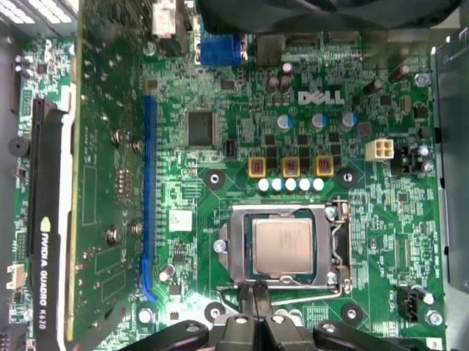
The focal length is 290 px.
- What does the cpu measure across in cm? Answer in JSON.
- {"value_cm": 3.2}
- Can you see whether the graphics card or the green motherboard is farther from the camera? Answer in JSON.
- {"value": "green motherboard"}
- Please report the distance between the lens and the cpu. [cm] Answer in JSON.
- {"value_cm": 15.6}
